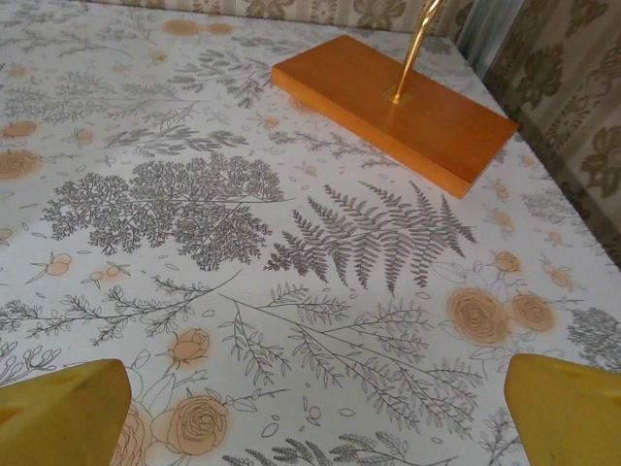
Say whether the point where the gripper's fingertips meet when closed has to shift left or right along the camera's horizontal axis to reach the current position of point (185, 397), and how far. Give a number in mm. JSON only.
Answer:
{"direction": "left", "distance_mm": 64}

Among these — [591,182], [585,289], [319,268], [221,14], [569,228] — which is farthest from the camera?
[221,14]

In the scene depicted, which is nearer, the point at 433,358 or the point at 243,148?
the point at 433,358

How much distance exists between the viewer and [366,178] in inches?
12.03

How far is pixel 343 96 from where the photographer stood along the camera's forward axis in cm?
34.3

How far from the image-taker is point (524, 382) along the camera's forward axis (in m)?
0.087

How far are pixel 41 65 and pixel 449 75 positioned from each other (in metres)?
0.417

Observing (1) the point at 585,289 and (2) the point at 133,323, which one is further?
(1) the point at 585,289

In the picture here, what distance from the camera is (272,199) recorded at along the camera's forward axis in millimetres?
275

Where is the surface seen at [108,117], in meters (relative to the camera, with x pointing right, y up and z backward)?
(-0.166, 0.093, -0.303)

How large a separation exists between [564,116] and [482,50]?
0.171 metres

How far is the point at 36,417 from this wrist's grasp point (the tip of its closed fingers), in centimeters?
5.7

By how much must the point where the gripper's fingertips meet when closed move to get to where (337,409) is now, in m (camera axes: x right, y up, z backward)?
(0.011, -0.054, -0.099)

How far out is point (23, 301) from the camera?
0.201 meters

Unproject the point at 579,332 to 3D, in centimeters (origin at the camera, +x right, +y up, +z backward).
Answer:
(17.4, -6.5, -24.4)

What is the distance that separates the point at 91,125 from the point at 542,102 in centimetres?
45.9

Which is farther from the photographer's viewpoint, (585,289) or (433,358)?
(585,289)

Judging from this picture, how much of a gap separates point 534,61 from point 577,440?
1.601 ft

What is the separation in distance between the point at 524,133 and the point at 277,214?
352 mm

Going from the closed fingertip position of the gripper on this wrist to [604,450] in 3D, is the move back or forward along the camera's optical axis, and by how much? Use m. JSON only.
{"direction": "back", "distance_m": 0.029}

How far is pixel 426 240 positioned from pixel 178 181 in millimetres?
184

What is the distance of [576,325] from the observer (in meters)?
0.247

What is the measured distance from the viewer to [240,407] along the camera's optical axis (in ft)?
0.610

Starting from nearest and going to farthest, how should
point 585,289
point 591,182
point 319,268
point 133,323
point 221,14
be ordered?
point 133,323
point 319,268
point 585,289
point 591,182
point 221,14

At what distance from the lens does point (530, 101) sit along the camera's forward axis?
44.6 cm

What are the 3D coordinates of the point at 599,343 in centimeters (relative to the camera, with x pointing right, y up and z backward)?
(18.4, -7.1, -24.2)

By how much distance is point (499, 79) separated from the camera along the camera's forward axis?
0.500m
